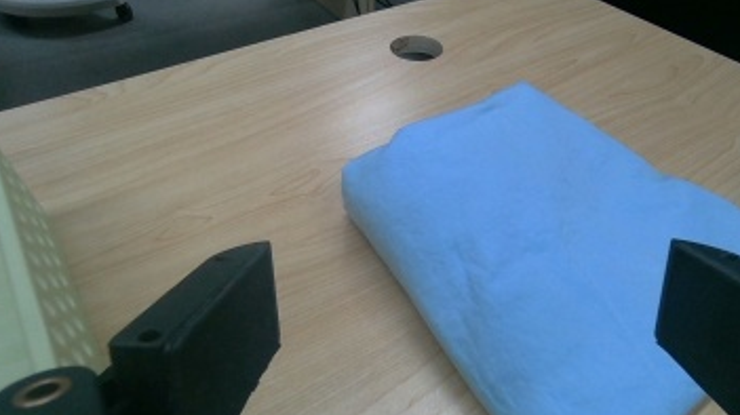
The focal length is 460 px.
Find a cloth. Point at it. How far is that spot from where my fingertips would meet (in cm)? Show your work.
Where the fingertips would meet: at (456, 266), depth ≈ 11.4 cm
Cloth: at (561, 258), depth ≈ 22.1 cm
Forward = object depth - fingertip depth = 22.1 - 11.4 = 10.7 cm
Right of the fingertips ≈ 6.0 cm
Down from the fingertips ≈ 0.3 cm
Straight-line distance = sqrt(forward^2 + right^2 + down^2) = sqrt(10.7^2 + 6.0^2 + 0.3^2) = 12.3 cm
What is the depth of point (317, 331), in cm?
22.8
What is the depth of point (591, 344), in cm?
19.6
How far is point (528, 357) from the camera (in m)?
0.190
